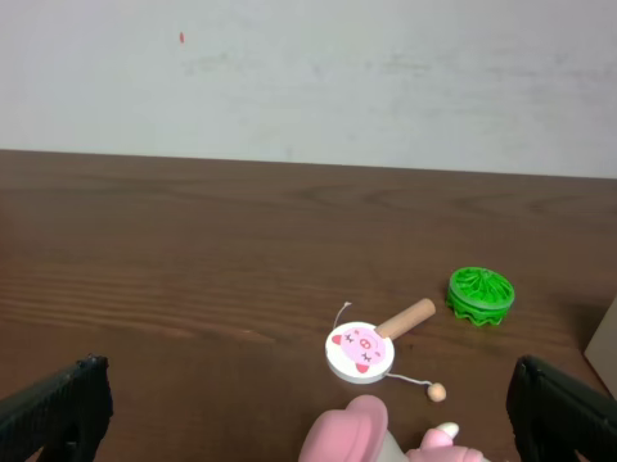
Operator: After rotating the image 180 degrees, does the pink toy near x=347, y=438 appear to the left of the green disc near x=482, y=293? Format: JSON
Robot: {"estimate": "no"}
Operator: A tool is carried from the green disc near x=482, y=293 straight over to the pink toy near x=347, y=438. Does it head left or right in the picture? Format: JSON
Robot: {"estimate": "left"}
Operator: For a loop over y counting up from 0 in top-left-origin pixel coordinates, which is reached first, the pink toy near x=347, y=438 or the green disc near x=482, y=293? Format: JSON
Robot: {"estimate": "the green disc"}
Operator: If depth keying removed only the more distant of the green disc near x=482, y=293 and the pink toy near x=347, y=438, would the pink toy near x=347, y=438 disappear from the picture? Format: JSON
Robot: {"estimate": "no"}
